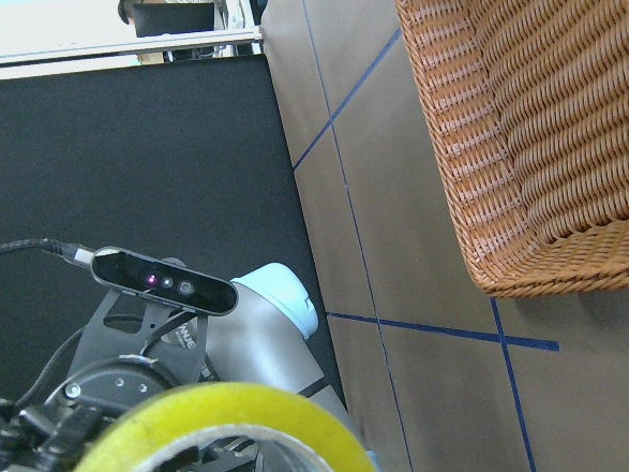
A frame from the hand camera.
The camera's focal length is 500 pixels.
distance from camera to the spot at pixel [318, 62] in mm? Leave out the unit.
975
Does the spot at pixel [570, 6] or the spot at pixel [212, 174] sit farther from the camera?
spot at pixel [212, 174]
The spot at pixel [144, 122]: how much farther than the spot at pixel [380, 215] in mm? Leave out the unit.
470
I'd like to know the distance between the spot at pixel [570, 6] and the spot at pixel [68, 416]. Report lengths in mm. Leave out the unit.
425
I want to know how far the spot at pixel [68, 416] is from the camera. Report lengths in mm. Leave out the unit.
249
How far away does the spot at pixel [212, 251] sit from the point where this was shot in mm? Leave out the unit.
1304
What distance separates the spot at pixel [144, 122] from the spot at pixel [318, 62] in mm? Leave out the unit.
556
